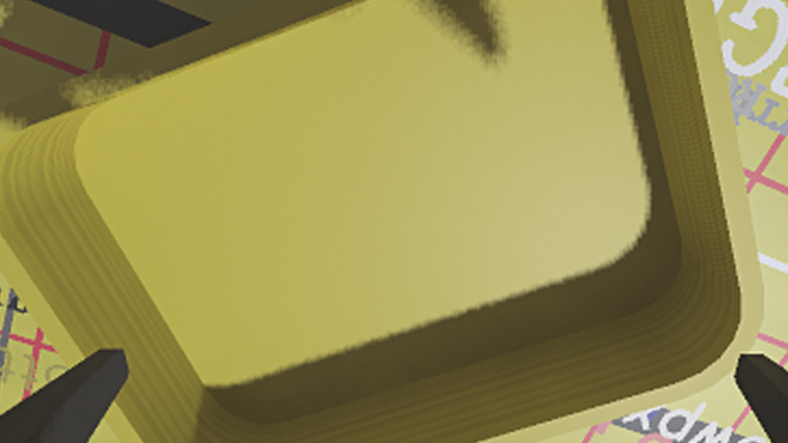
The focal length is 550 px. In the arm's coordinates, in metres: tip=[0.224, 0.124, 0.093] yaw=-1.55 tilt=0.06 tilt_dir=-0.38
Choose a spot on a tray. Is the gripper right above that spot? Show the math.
Tray: at (394, 211)
Going straight down, the gripper lands at: (427, 198)
Error right in the image ≈ -0.010 m
Error up in the image ≈ -0.004 m
Image right, in the arm's axes = (cos(yaw), sin(yaw)) = (cos(-1.55), sin(-1.55)) = (0.021, -1.000)
Image up, in the arm's axes = (-sin(yaw), cos(yaw)) = (1.000, 0.021)
Move = error right × image right + error up × image up = -0.010 × (0.021, -1.000) + (-0.004) × (1.000, 0.021) = (-0.004, 0.010) m
Target = tip + move = (0.224, 0.124) + (-0.004, 0.010) = (0.220, 0.134) m
Length of the move = √((-0.004)² + 0.010²) = 0.011 m
Lined up (within 0.02 m)? 0.011 < 0.02, so yes
